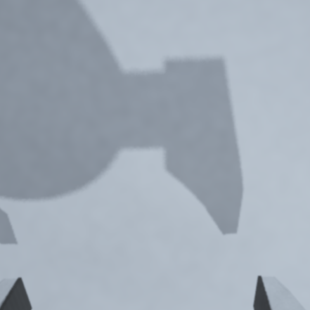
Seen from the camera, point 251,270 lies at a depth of 13.8 cm.
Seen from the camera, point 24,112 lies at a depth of 10.5 cm.
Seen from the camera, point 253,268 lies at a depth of 13.7 cm.
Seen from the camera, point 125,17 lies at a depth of 8.9 cm.
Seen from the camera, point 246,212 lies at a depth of 12.1 cm.
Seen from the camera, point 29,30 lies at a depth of 9.3 cm.
